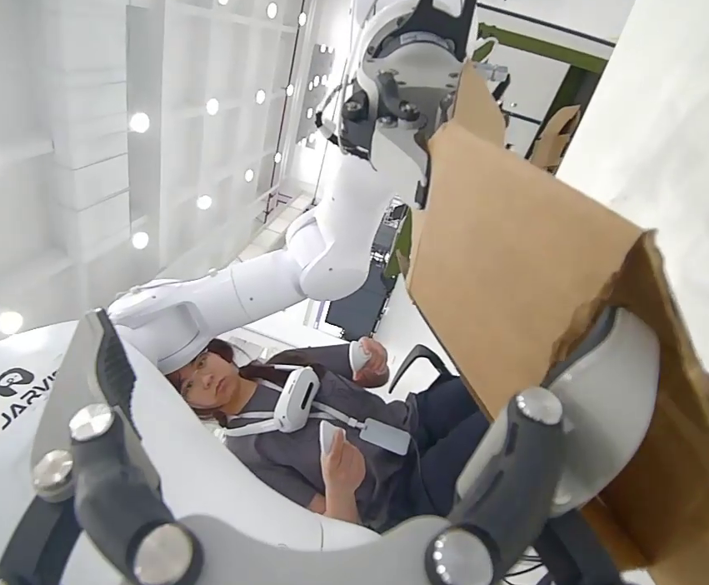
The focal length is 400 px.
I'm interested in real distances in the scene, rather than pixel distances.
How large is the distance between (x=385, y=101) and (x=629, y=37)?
0.487m

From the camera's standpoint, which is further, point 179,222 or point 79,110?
point 179,222

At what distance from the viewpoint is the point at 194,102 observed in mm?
5338

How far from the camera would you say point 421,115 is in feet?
0.664

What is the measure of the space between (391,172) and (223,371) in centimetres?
89.2

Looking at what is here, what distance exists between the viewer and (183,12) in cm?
460.1

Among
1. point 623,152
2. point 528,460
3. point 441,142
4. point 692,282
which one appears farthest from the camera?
point 623,152

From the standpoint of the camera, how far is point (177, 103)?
5.054 metres

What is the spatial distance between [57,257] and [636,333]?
18.151 feet

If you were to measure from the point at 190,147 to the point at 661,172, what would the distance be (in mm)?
6189

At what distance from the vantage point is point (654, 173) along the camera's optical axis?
37.5cm

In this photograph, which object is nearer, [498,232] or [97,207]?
[498,232]

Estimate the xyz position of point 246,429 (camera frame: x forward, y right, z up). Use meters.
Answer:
(0.922, -0.260, -0.320)

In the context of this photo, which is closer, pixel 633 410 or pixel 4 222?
pixel 633 410

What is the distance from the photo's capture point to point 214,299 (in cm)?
56.1

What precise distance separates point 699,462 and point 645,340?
0.038 m

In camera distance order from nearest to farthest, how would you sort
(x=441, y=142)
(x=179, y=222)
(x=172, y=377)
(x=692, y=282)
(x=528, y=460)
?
(x=528, y=460) → (x=441, y=142) → (x=692, y=282) → (x=172, y=377) → (x=179, y=222)

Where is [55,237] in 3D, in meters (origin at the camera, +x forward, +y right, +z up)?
(4.302, -3.510, 0.643)

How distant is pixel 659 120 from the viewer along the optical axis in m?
0.383

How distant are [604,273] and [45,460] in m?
0.125

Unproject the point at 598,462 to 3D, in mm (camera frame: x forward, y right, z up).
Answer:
(77, 47, -33)

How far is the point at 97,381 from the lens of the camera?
0.086 m

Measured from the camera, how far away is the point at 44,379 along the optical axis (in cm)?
34.0
